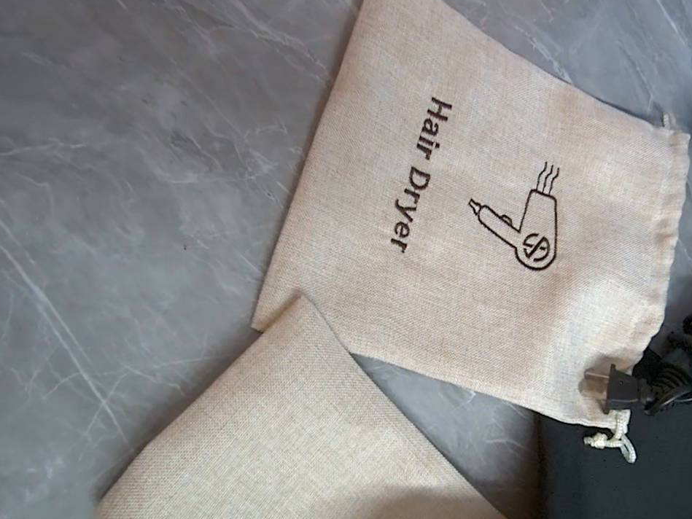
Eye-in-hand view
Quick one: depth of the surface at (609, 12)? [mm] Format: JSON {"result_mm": 350}
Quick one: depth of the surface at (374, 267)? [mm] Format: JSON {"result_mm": 278}
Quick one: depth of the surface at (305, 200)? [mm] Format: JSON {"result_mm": 275}
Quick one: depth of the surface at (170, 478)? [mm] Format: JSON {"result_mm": 226}
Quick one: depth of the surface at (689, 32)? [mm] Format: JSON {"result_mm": 366}
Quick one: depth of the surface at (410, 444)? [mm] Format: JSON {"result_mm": 255}
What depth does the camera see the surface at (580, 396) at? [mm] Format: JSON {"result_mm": 282}
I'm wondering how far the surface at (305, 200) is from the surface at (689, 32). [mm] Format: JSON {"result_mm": 343}
